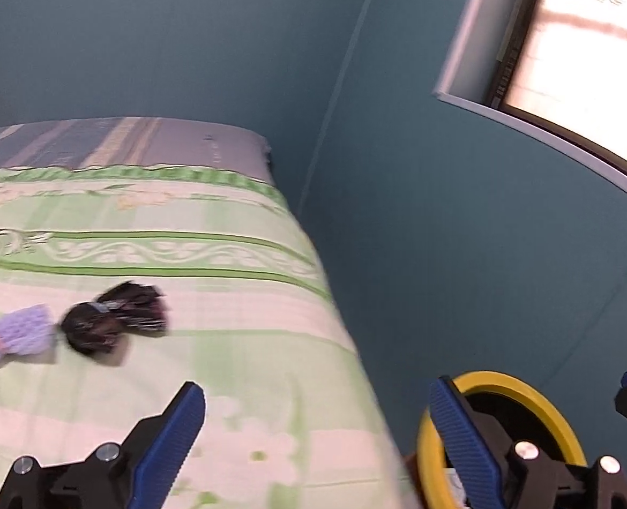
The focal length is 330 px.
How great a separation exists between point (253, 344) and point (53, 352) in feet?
0.750

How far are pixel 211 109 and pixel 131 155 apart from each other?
679mm

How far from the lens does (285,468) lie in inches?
8.93

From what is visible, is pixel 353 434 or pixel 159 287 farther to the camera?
pixel 159 287

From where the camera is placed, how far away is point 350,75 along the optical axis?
136.4cm

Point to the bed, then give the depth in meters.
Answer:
(209, 265), 0.428 meters

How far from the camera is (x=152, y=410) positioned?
24.7 centimetres

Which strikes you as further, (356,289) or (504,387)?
(356,289)

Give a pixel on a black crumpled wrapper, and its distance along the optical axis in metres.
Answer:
(113, 321), 0.287 metres

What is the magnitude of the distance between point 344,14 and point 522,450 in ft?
5.614

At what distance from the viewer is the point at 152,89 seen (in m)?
1.263

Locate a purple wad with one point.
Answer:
[6,343]

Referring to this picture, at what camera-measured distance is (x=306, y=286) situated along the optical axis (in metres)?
0.454

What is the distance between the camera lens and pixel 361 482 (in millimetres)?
232

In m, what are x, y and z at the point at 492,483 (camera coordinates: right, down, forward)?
(0.044, 0.054, 0.057)

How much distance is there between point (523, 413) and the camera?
34.9 centimetres

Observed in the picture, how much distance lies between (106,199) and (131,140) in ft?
1.999

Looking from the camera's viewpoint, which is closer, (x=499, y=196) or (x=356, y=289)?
(x=499, y=196)

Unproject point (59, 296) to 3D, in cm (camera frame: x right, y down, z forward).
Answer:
(-32.0, 4.0, 32.2)

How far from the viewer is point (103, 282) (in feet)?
1.192
